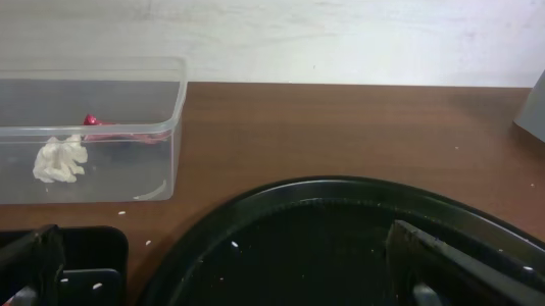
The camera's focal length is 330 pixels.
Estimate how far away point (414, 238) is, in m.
0.08
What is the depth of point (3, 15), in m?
0.57
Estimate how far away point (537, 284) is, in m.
0.27
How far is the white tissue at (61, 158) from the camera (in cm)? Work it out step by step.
Real span: about 4.6 cm
Opposite edges: (36, 158), (87, 158)
Span in the image = 87 - 36 = 51 px
Depth = focal length * real span / span in the image = 330 * 4.6 / 51 = 29.8 cm
